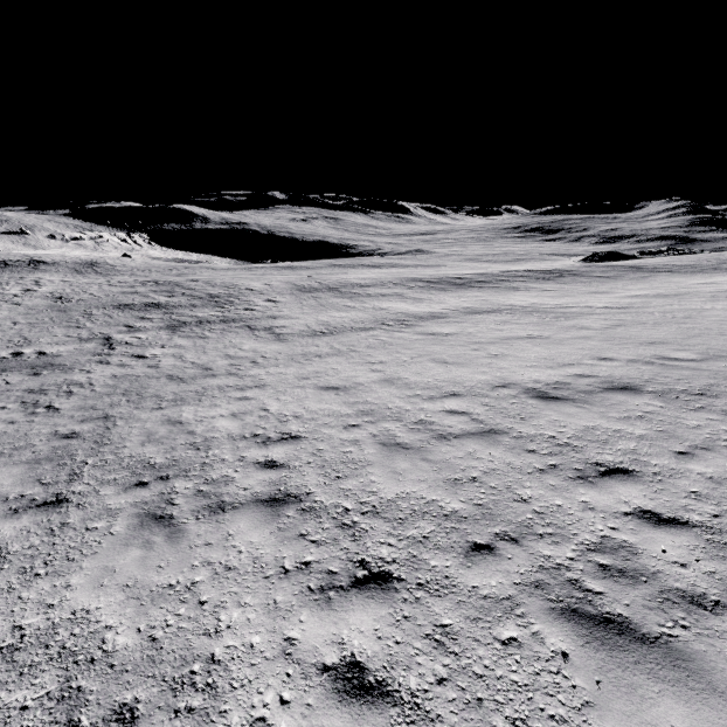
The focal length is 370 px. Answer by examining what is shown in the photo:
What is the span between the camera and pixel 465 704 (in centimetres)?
301

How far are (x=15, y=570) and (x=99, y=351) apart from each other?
1437 cm

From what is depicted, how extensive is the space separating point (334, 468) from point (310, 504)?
1.02 m

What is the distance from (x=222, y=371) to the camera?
1367 centimetres

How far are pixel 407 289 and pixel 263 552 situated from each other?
2989 centimetres

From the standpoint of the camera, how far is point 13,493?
6.92 m

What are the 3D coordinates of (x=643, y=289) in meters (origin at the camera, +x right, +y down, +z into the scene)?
(21.65, -5.75, 28.63)

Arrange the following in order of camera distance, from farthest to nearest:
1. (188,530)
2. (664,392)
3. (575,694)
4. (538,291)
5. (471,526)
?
(538,291), (664,392), (188,530), (471,526), (575,694)

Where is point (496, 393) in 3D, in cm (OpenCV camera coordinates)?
(331, 74, 930)

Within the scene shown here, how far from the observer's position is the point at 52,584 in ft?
15.4

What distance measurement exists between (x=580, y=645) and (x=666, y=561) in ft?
5.33

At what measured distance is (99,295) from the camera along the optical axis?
29.2 m

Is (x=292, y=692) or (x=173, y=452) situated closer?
(x=292, y=692)

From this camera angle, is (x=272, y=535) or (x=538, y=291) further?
(x=538, y=291)

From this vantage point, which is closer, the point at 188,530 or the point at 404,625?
the point at 404,625

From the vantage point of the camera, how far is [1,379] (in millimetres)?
13976

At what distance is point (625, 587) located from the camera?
385cm

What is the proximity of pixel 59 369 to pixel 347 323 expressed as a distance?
1287cm

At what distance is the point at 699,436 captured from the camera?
6.47 metres

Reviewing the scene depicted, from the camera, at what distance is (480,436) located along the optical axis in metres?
7.22

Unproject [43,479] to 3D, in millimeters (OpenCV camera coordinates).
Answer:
(-6163, 2240, 7303)

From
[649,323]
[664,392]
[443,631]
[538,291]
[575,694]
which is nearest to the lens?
[575,694]

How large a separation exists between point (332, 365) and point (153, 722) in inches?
417
